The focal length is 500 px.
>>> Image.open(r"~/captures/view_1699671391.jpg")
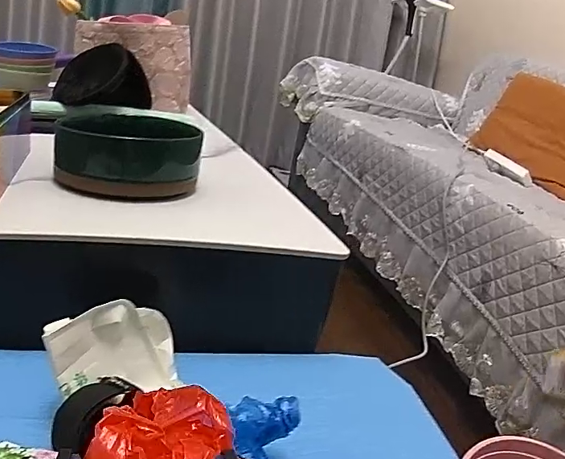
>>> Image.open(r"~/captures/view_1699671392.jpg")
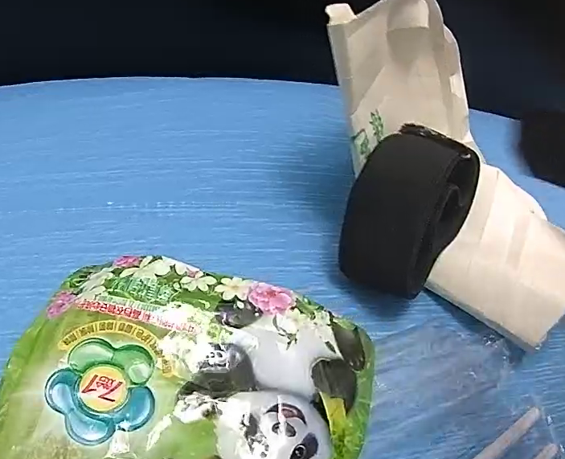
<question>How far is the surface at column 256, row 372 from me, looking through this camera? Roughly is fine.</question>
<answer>Looks like 11 centimeters.</answer>
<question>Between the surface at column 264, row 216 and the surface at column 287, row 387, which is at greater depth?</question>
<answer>The more distant is the surface at column 264, row 216.</answer>
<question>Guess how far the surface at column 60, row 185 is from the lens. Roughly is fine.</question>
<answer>Estimated at 15 centimeters.</answer>
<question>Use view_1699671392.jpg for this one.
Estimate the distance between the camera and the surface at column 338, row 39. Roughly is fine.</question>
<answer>It's 13 centimeters away.</answer>
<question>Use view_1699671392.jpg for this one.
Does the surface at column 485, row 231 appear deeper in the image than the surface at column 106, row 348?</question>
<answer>Yes.</answer>
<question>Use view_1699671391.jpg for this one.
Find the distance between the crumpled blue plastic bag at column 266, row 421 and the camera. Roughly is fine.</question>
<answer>It's about 28 centimeters away.</answer>
